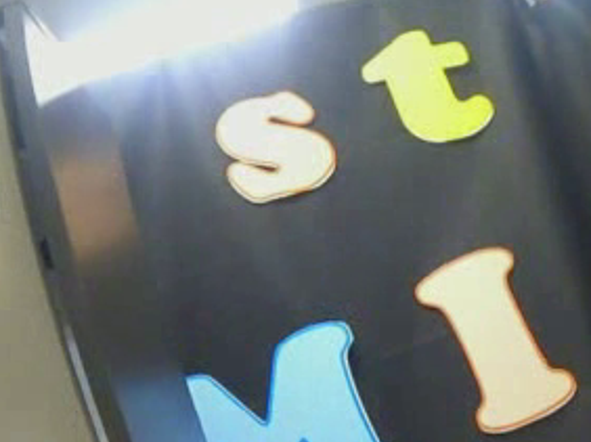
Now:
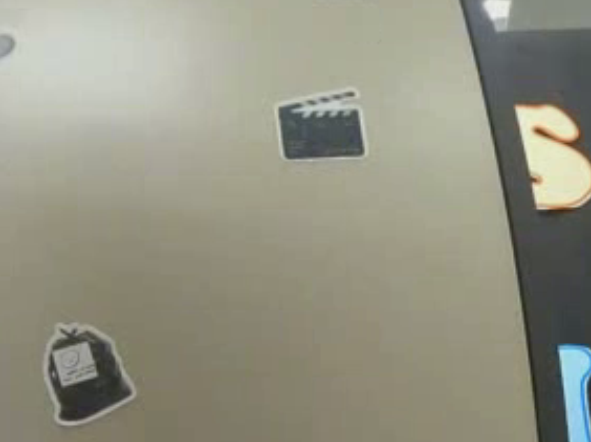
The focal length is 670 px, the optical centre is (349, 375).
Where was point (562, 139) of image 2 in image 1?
[297, 122]
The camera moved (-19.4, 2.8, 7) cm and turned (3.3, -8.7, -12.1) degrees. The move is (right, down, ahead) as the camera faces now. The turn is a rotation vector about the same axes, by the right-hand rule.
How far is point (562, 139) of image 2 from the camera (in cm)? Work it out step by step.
Match in image 1: (297, 122)
Lens distortion: too large to triangulate
Depth by eye ≈ 105.1 cm
